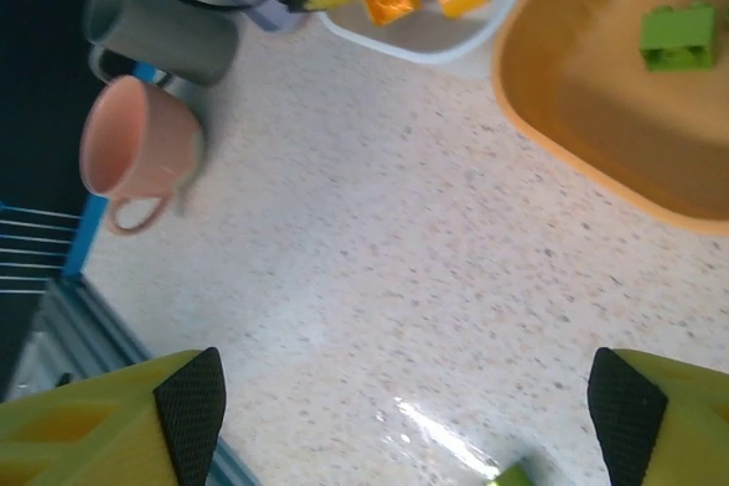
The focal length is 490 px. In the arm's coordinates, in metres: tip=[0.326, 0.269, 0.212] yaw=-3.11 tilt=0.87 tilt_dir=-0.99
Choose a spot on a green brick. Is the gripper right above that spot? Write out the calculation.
Green brick: at (676, 42)
Where the gripper would land: (606, 335)
Offset right in the picture ≈ 0.054 m
Offset up in the picture ≈ 0.138 m
Picture right, in the arm's axes = (cos(yaw), sin(yaw)) = (cos(-3.11), sin(-3.11)) = (-1.000, -0.032)
Picture up, in the arm's axes = (-sin(yaw), cos(yaw)) = (0.032, -1.000)
Move = offset right · picture right + offset up · picture up = 0.054 · (-1.000, -0.032) + 0.138 · (0.032, -1.000) = (-0.050, -0.140) m
Goal = tip + move = (0.326, 0.269) + (-0.050, -0.140) = (0.276, 0.129) m
Length of the move = √((-0.050)² + (-0.140)²) = 0.149 m
Lined up (within 0.02 m)? 0.149 ≥ 0.02, so no
